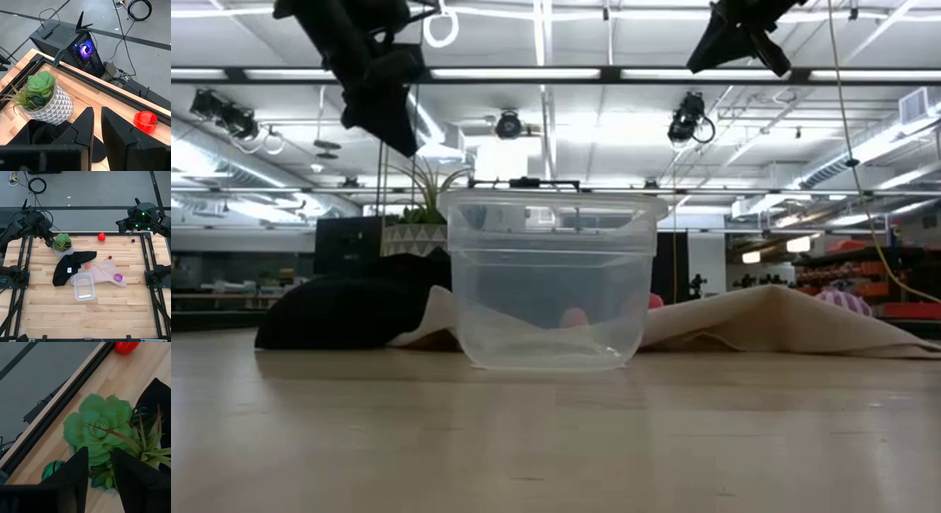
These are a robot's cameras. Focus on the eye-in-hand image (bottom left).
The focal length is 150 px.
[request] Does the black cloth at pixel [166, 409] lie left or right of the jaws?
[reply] Right
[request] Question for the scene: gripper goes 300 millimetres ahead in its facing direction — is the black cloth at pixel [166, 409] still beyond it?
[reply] No
